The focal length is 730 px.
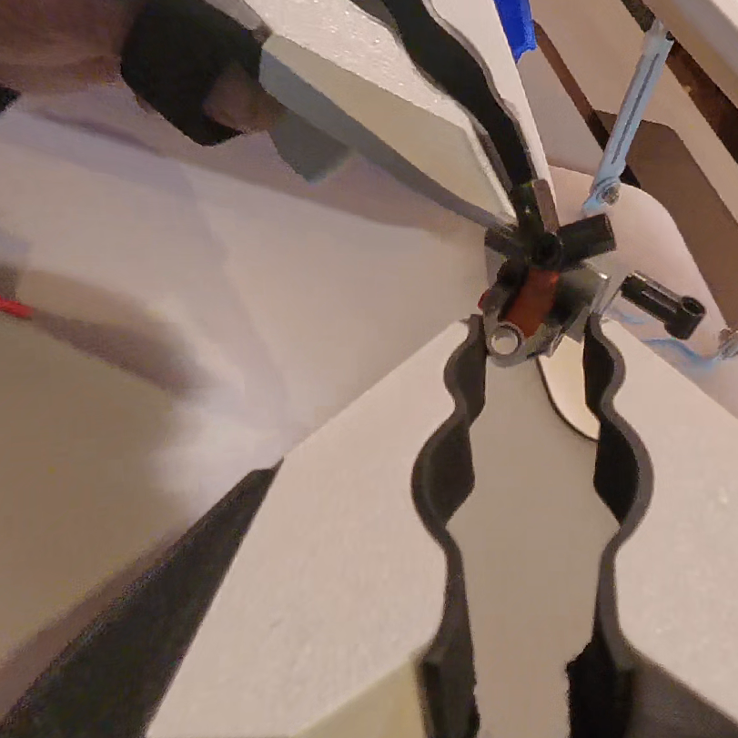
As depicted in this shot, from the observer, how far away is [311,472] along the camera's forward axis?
0.314ft

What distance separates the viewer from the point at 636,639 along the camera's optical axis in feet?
0.22

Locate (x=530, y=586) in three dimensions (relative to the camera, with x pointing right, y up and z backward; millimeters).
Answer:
(72, -94, -306)

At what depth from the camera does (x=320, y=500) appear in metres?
0.09

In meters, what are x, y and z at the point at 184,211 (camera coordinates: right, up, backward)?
(-0.080, 0.073, -0.376)

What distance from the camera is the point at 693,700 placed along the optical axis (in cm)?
6.0

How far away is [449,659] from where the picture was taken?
72mm

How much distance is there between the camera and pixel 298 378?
0.34 metres

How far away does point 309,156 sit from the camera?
202 mm

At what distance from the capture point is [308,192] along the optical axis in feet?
1.35

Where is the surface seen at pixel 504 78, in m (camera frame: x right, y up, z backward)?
(0.033, 0.068, -0.171)

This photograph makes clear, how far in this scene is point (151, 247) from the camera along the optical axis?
0.35 m
